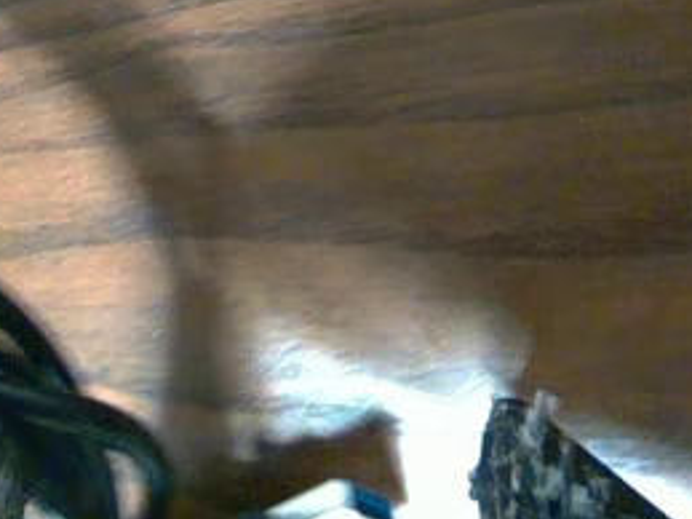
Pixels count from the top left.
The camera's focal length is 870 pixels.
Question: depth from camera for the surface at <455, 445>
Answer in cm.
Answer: I'd estimate 11.6 centimeters.

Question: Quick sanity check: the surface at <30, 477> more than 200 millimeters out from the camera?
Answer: no

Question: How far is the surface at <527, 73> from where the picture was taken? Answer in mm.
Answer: Estimated at 103 millimeters.

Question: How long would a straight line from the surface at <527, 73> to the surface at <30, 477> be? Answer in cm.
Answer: ~7.5 centimeters

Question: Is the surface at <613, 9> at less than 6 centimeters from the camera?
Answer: no

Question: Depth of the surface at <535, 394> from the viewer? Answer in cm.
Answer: It's 11.1 centimeters away.

